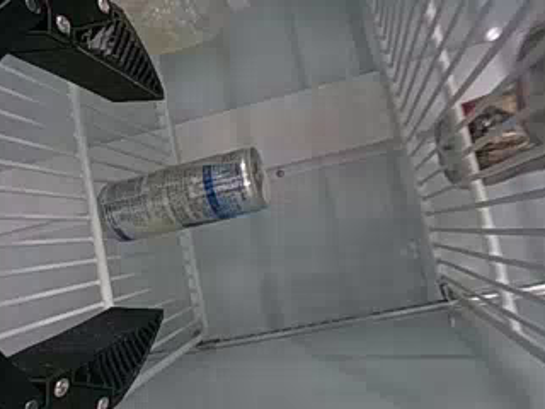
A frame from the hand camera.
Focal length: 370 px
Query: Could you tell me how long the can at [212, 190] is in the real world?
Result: 5.3 in
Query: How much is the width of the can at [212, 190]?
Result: 1.9 in
